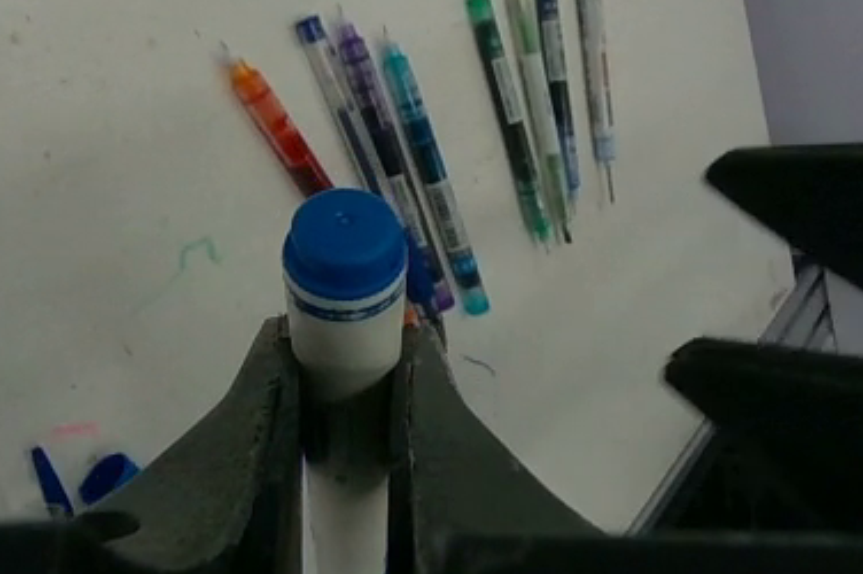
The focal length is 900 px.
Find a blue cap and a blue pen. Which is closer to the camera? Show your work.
Blue cap: at (345, 251), depth: about 10.3 cm
Blue pen: at (395, 65), depth: about 34.1 cm
Compare the depths: 10.3 < 34.1
Closer: blue cap
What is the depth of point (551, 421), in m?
0.417
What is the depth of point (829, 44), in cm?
71.5
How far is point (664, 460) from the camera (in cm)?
51.0
